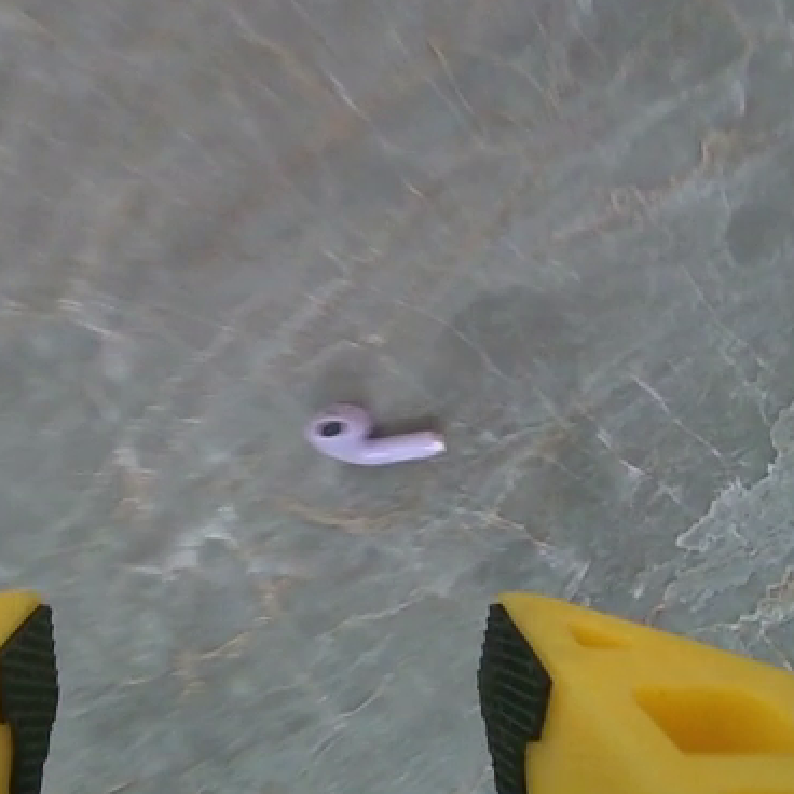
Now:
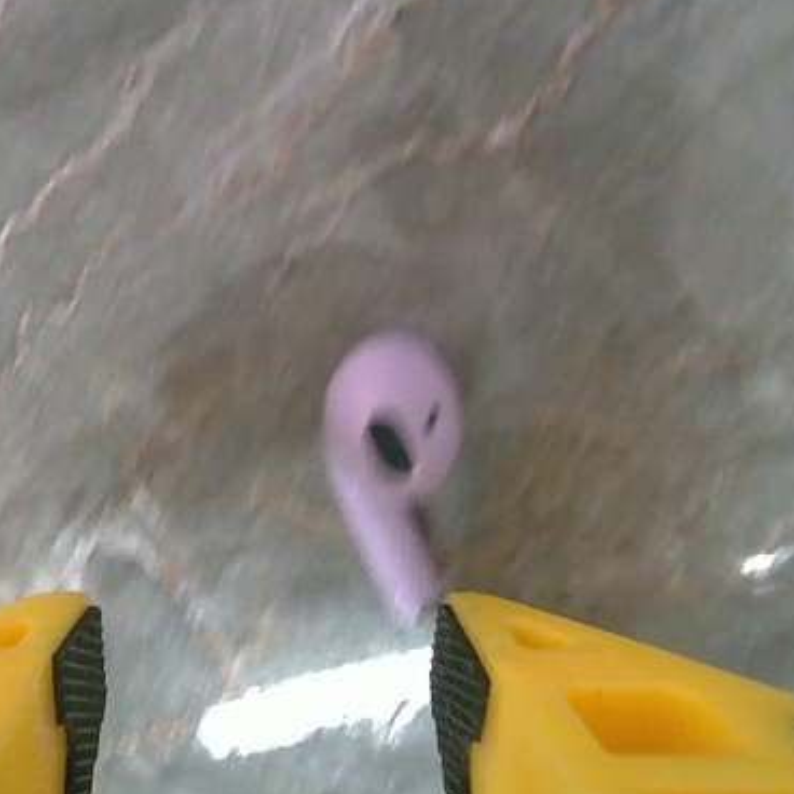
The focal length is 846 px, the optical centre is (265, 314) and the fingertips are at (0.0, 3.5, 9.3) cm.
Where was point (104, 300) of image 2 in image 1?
[213, 413]
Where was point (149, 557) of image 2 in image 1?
[229, 538]
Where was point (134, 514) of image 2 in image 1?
[220, 516]
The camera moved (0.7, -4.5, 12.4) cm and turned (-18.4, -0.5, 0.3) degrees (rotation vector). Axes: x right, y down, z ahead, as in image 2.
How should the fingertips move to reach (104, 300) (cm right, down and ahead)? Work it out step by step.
In image 1: (213, 413)
Lens distortion: small
Corrected for the turn = (213, 413) rotated by (18.4, 0.5, -0.3) degrees = (220, 139)
Shift in y = 139 − 300 = -161 px
Pixels from centre = 139 − 314 = -175 px
Depth = (focal length × move down − pixels from centre × move ahead) ÷ shift = (846 × (-4.5) − (-175) × 12.4) ÷ (-161) = (-3807 − (-2170)) ÷ (-161) = -1637 ÷ (-161) = 10.2 cm
Right of the camera = (x − centre x) × depth ÷ focal length = (104 − 265) × 10.2 ÷ 846 = -1.9 cm
Down from the camera = (y − centre y) × depth ÷ focal length = (300 − 314) × 10.2 ÷ 846 = -0.2 cm
From the fingertips = (right, down, depth) − fingertips = (-1.9, -0.2, 10.2) − (0.0, 3.5, 9.3) = (-1.9, -3.7, 0.9) cm
Between the fingers? no
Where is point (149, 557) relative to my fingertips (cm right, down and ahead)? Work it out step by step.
In image 1: (229, 538)
Lens distortion: small
Corrected for the turn = (229, 538) rotated by (18.4, 0.5, -0.3) degrees = (238, 261)
Shift in y = 261 − 557 = -296 px
Pixels from centre = 261 − 314 = -53 px
Depth = (focal length × move down − pixels from centre × move ahead) ÷ shift = (846 × (-4.5) − (-53) × 12.4) ÷ (-296) = (-3807 − (-657.2)) ÷ (-296) = -3149.8 ÷ (-296) = 10.6 cm
Right of the camera = (x − centre x) × depth ÷ focal length = (149 − 265) × 10.6 ÷ 846 = -1.5 cm
Down from the camera = (y − centre y) × depth ÷ focal length = (557 − 314) × 10.6 ÷ 846 = 3.0 cm
From the fingertips = (right, down, depth) − fingertips = (-1.5, 3.0, 10.6) − (0.0, 3.5, 9.3) = (-1.5, -0.5, 1.3) cm
Between the fingers? maybe
